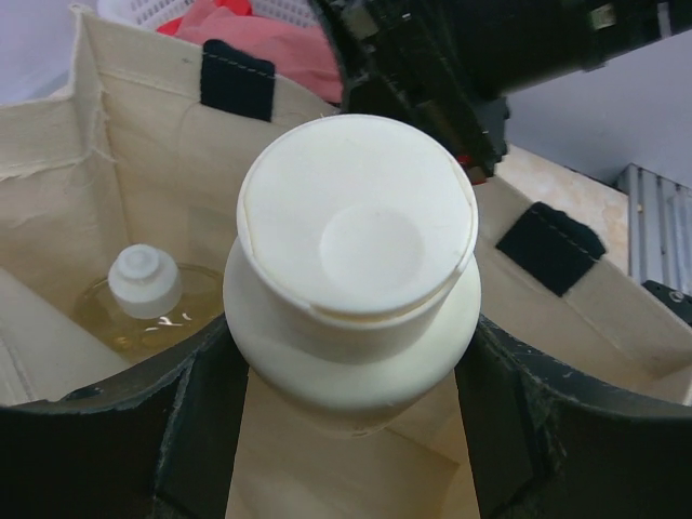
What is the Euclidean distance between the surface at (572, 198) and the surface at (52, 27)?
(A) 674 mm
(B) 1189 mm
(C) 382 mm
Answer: A
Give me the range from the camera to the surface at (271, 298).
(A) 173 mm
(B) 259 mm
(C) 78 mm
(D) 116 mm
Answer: C
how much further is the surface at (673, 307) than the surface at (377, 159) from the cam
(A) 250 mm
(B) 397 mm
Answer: B
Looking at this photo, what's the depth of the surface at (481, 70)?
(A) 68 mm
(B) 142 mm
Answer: B
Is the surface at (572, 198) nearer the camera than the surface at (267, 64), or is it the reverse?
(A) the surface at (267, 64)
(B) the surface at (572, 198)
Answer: A
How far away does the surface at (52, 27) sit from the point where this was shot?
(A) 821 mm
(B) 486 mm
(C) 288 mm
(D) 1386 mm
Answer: B
